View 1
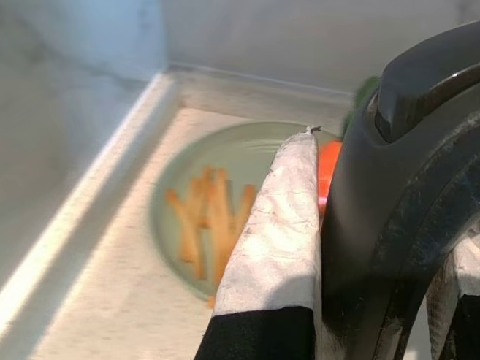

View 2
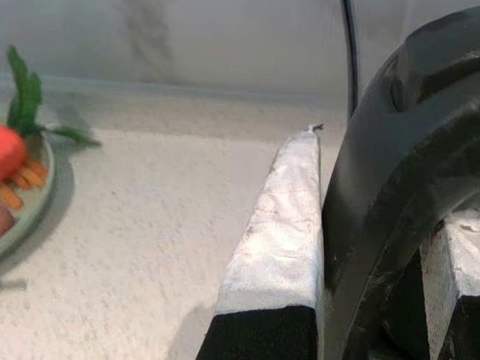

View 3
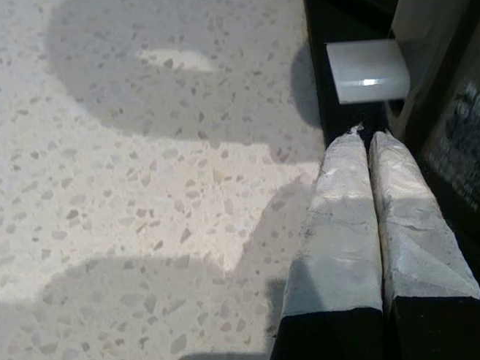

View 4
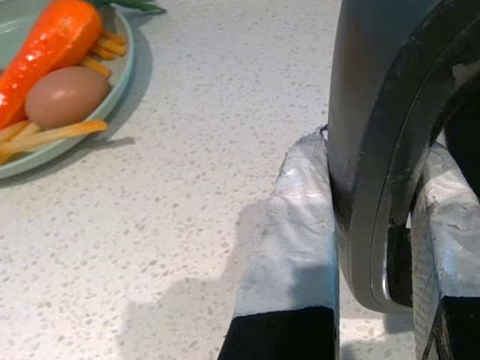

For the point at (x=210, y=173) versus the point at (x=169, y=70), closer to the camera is the point at (x=210, y=173).
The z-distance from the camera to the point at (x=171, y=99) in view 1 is 19 in.
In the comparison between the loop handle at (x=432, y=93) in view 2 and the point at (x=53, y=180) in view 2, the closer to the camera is the loop handle at (x=432, y=93) in view 2.
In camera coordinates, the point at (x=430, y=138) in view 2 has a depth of 3 in.
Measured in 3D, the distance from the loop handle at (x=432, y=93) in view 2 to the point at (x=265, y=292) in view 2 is 2 in.
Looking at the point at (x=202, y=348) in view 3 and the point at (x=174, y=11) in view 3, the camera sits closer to the point at (x=202, y=348) in view 3.
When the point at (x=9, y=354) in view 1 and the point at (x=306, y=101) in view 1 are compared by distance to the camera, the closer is the point at (x=9, y=354) in view 1.
